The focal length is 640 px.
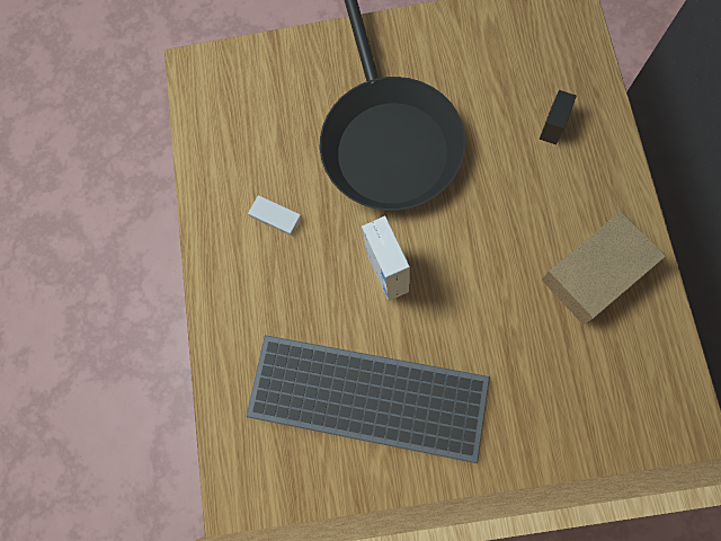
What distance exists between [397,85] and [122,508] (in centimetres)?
132.0

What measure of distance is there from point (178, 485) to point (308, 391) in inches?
35.46

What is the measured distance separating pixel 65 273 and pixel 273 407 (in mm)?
1164

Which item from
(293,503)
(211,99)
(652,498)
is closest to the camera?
(652,498)

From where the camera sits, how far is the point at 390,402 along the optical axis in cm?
97.1

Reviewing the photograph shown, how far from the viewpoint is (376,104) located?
1.107 m

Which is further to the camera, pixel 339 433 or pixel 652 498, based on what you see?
pixel 339 433

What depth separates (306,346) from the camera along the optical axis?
1001 mm

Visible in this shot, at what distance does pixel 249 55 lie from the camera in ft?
3.793

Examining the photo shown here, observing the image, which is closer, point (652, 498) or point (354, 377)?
point (652, 498)

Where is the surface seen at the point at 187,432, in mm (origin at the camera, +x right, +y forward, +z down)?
(-469, 1721, 439)

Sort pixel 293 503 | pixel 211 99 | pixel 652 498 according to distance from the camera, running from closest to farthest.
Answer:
pixel 652 498
pixel 293 503
pixel 211 99

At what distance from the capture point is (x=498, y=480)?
0.945 meters

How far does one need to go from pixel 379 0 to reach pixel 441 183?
3.973ft

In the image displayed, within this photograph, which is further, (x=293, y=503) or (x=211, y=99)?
(x=211, y=99)

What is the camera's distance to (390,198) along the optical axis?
106.4 cm

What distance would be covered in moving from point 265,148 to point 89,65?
4.082 ft

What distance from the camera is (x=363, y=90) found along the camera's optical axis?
1.083m

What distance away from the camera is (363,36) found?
3.553ft

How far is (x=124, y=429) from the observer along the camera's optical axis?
173.4cm

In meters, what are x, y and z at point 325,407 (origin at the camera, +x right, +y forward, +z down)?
(-0.054, 0.972, 0.210)

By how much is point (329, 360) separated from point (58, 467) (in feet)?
3.725

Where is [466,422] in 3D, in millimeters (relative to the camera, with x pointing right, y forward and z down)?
(159, 953, 227)
